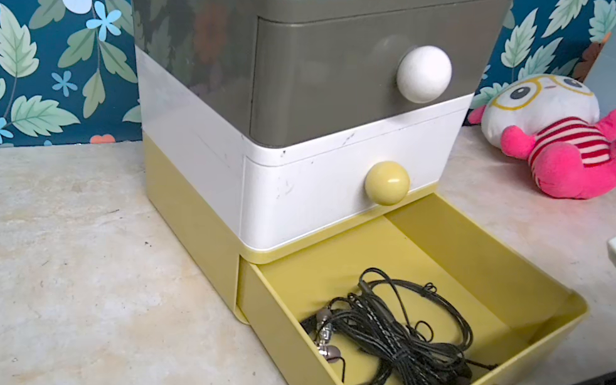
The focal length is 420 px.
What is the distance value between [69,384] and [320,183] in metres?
0.209

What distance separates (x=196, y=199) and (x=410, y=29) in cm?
18.0

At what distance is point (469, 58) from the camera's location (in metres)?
0.304

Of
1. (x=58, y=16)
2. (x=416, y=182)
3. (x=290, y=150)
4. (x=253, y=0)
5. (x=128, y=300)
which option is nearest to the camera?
(x=253, y=0)

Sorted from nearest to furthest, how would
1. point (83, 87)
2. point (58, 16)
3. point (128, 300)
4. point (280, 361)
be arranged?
point (280, 361) < point (128, 300) < point (58, 16) < point (83, 87)

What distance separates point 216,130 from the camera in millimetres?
271

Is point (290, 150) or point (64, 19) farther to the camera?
point (64, 19)

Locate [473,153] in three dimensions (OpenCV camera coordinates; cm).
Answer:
(21.4, -4.5, 61.9)

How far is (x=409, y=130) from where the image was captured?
30.5 centimetres

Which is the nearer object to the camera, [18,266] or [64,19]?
[18,266]

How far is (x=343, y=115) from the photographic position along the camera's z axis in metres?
0.257

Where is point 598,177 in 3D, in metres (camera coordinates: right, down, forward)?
(0.304, -0.011, 0.516)

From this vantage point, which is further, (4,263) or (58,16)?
(58,16)

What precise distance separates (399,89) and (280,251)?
11.9 cm

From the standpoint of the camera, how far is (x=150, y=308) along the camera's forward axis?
1.030 feet

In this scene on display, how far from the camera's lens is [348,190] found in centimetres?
29.8

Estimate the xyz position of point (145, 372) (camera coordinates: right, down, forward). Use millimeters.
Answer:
(-113, 118, 269)

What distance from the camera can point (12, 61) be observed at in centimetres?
45.5

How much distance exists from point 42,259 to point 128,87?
0.252 meters

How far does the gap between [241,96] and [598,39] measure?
674mm

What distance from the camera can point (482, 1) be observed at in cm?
28.3

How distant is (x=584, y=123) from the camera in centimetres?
55.1

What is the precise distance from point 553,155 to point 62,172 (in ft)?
1.779
